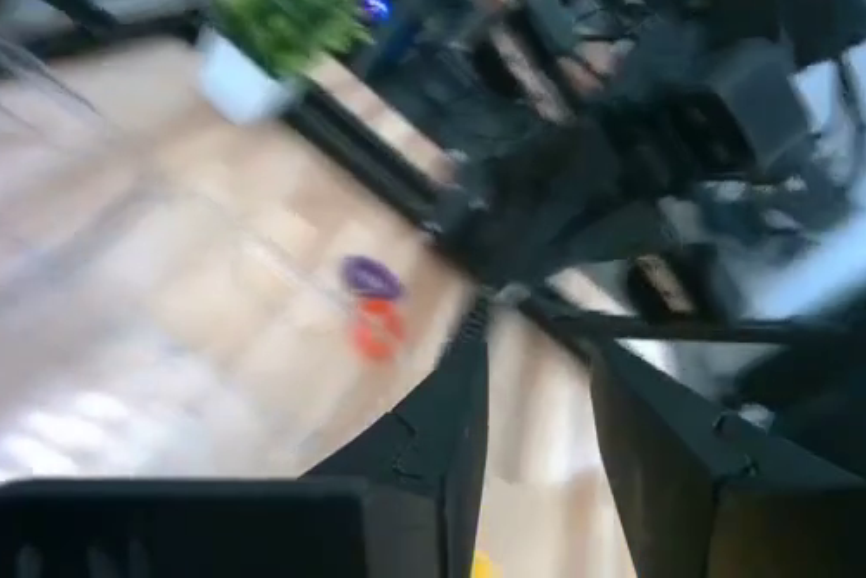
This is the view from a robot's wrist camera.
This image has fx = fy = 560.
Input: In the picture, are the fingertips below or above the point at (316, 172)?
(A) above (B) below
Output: B
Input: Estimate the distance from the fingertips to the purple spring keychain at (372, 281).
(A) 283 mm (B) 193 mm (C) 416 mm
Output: C
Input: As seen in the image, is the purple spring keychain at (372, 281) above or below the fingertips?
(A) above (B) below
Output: A
